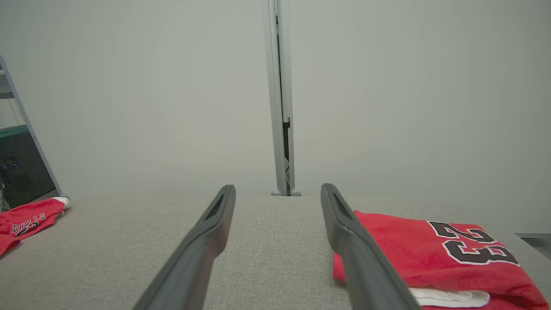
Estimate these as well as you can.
Prompt: Camera distance of the spot at pixel <280, 108>? Answer in inches.
Response: 27.0

Prompt: Which would the camera see as farther away: the spot at pixel <493, 292> or the spot at pixel <277, 84>?
Response: spot at pixel <277, 84>

Prompt: Who is nearer to the camera, the spot at pixel <496, 198> or the spot at pixel <426, 16>?
Response: spot at pixel <426, 16>

Prompt: What is the Euclidean distance between the spot at pixel <426, 16> and the spot at pixel <280, 108>? Answer in inches.
Response: 18.0

Prompt: From the camera, how far is the spot at pixel <220, 37>? Answer in inches.
Response: 24.4

Prompt: What's the distance to the spot at pixel <373, 97> from the camera position? Answer in inches.
Response: 24.9

